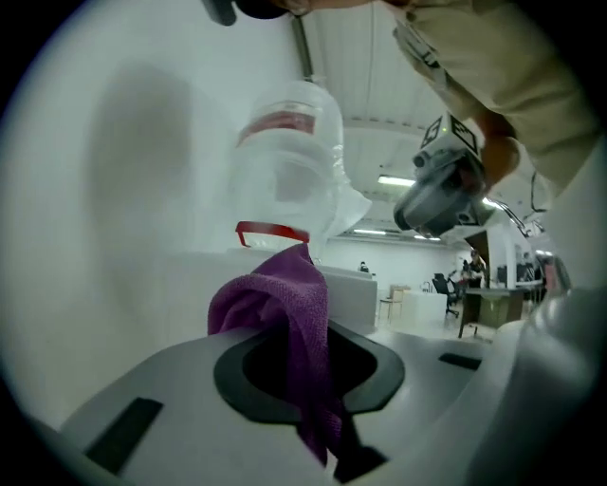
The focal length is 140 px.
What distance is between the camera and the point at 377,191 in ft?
10.737

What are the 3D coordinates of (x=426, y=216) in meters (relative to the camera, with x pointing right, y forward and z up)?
(0.144, 0.135, 0.030)

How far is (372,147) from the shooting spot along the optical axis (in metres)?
2.065

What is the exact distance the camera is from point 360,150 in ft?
7.171

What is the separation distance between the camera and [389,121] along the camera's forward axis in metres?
1.505

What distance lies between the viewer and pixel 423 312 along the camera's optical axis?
2.386m

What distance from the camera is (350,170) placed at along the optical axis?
2742 mm

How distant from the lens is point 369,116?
152.7cm

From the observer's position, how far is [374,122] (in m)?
1.572

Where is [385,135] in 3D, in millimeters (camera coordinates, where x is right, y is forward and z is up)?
(1174, 1582, 1534)

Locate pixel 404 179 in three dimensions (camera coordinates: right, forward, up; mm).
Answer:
(1907, 2229, 1186)

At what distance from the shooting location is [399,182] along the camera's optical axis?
2313 millimetres
